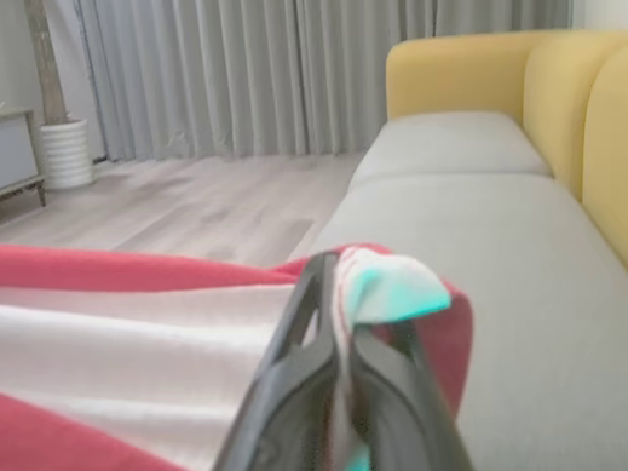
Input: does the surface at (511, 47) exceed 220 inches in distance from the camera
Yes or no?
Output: No
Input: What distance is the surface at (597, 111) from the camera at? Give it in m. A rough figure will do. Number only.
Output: 1.29
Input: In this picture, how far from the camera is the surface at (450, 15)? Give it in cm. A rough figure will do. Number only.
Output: 342
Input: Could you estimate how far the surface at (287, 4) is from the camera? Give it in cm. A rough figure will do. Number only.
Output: 358
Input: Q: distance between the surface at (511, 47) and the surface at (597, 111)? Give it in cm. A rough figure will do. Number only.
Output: 139
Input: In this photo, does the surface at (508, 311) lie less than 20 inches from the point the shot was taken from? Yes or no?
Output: No
